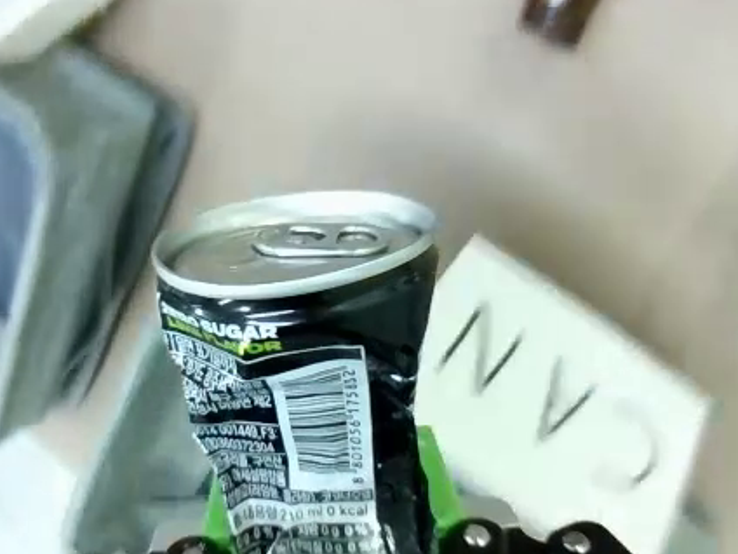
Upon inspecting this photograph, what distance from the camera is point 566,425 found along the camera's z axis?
0.205m

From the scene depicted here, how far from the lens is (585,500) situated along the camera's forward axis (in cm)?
19.3

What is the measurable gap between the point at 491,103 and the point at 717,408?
6.56 inches

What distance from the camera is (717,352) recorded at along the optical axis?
251mm

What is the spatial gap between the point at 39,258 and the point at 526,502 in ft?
0.664

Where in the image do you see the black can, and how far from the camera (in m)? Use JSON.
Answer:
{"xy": [298, 401], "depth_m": 0.103}

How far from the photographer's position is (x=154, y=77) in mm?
290

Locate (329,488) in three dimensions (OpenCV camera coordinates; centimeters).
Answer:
(-0.7, 3.7, 10.8)

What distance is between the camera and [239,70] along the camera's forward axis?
0.280m

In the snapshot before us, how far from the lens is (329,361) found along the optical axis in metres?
0.101

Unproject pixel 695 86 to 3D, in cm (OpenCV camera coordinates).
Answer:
(13.6, -8.0, 23.3)

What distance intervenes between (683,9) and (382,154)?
14.7 centimetres

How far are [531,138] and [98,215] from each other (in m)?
0.186

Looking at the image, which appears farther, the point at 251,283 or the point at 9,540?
the point at 9,540

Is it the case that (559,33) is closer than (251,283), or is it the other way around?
(251,283)

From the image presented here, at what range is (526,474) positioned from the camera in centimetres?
19.4

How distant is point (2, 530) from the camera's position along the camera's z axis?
580 mm

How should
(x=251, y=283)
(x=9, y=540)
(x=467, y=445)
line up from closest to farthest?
(x=251, y=283)
(x=467, y=445)
(x=9, y=540)
